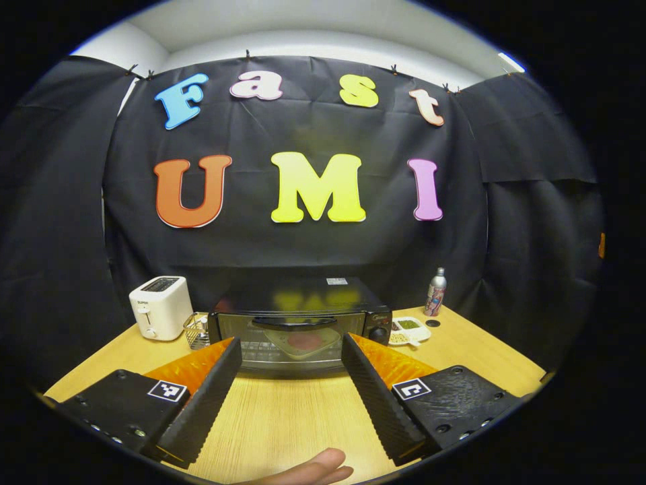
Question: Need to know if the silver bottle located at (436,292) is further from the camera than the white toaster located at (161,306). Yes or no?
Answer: Yes

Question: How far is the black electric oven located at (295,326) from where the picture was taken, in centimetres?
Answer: 30.3

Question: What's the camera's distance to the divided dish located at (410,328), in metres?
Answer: 0.540

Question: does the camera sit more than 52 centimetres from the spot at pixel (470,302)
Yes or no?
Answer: Yes

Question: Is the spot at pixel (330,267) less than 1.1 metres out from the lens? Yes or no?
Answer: Yes

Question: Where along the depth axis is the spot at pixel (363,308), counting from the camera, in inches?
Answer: 14.1

